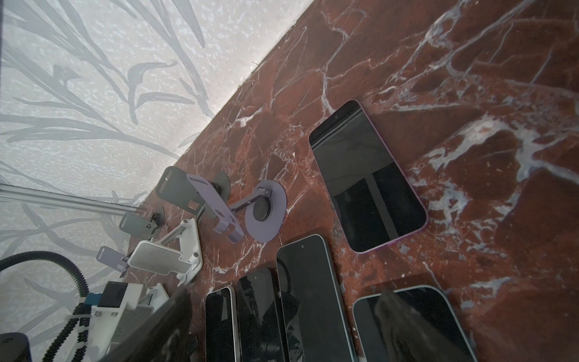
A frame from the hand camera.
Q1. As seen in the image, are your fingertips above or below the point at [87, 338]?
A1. The fingertips appear above the point at [87, 338] in the image.

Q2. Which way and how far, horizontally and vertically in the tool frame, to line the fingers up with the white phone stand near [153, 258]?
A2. The sideways and vertical offset from the gripper's axis to the white phone stand near [153, 258] is 22 cm to the left and 17 cm down.

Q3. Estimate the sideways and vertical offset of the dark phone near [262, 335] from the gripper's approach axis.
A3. The alignment correction needed for the dark phone near [262, 335] in the tool frame is 3 cm to the left and 17 cm down.

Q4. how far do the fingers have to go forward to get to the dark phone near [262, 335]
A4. 8 cm in the pointing direction.

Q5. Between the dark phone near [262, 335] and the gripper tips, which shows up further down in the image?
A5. In the image, the dark phone near [262, 335] appears further down.

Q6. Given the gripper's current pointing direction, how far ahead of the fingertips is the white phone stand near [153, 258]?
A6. It's 19 cm.

